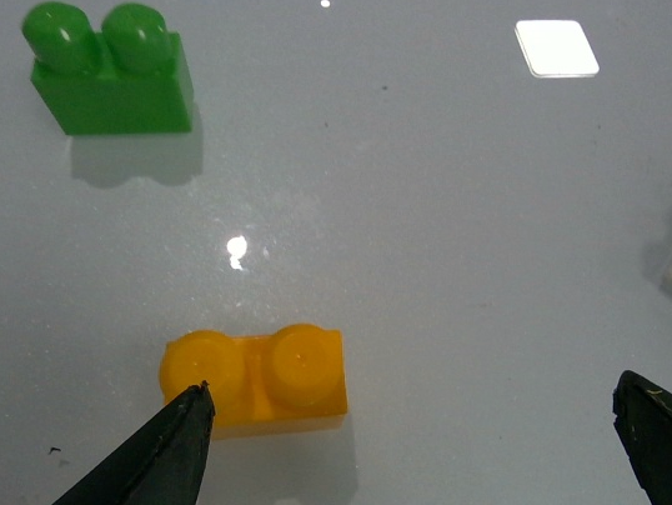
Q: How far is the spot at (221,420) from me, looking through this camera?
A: It's about 16.2 centimetres away.
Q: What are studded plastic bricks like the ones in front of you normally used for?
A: They are normally used as toys that snap together to build things.
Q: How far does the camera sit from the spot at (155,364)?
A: Roughly 21.5 centimetres.
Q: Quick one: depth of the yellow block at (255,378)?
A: The depth is 16.7 centimetres.
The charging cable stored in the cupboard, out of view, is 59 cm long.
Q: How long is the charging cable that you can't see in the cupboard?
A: The charging cable in the cupboard is 59 cm long.
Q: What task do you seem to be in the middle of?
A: I seem to be reaching toward toy building blocks on a smooth surface, perhaps to pick one up.
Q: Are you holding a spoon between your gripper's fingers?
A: No, there's no spoon.
